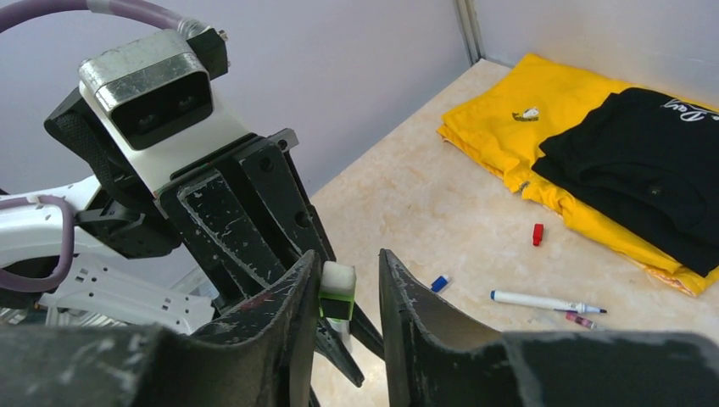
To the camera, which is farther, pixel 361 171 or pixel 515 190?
pixel 361 171

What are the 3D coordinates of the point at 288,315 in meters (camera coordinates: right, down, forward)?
(-0.016, 0.025, 0.084)

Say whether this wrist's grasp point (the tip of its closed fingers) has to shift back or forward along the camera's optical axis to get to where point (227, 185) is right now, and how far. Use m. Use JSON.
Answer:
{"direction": "forward", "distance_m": 0.024}

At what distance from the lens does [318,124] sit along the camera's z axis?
2.668 ft

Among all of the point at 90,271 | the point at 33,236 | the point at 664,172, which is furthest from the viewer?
the point at 664,172

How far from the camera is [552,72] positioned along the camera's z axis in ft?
2.32

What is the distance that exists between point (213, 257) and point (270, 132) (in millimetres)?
613

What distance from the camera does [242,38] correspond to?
654mm

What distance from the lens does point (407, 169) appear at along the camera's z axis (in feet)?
2.50

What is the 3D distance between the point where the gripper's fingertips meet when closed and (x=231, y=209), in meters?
0.07

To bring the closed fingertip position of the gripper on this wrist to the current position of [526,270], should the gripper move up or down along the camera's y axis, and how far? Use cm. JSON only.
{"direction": "down", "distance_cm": 7.4}

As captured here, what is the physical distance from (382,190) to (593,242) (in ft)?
1.25

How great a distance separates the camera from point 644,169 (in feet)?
1.66

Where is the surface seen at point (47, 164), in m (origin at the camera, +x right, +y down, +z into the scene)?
(-0.525, -0.071, 0.610)

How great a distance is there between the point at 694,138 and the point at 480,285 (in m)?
0.35

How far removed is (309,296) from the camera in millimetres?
95

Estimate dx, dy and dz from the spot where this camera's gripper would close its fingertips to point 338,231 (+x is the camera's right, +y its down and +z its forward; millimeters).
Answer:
(-38, 32, 590)

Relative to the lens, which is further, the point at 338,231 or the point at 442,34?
the point at 442,34

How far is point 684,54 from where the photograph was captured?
1.719ft

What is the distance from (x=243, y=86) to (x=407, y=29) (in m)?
0.37

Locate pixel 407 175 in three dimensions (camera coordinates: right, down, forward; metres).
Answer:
(0.097, -0.061, 0.749)

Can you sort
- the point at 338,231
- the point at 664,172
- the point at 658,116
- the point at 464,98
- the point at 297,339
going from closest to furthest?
the point at 297,339 → the point at 664,172 → the point at 658,116 → the point at 338,231 → the point at 464,98

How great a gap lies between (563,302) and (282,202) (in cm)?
44.2

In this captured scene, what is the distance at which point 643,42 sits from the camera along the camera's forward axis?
0.56 m

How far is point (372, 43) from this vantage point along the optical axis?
77.5 centimetres

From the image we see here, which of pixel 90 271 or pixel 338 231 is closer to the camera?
pixel 90 271

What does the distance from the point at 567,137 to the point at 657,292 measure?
261 millimetres
